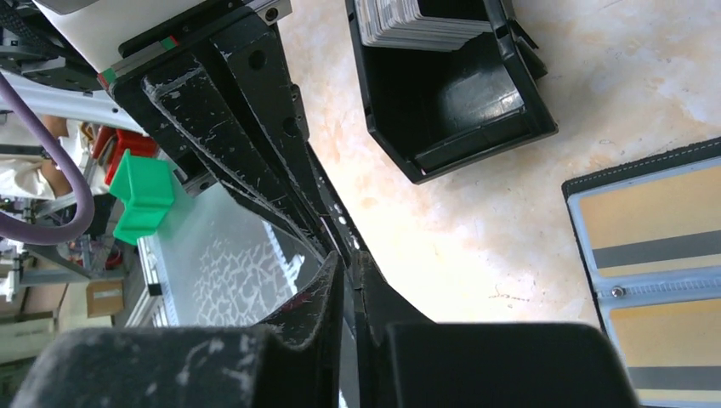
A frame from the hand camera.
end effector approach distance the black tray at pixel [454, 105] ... 0.20 m
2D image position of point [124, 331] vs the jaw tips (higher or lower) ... lower
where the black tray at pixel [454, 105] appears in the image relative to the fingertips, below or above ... above
